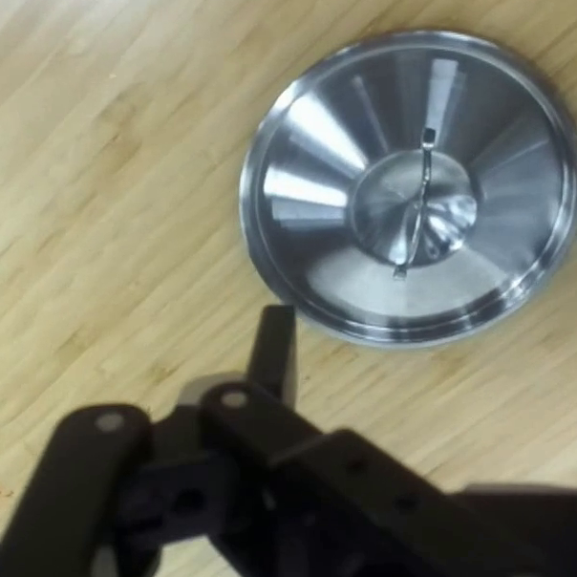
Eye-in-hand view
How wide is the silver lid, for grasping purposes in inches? 4.6
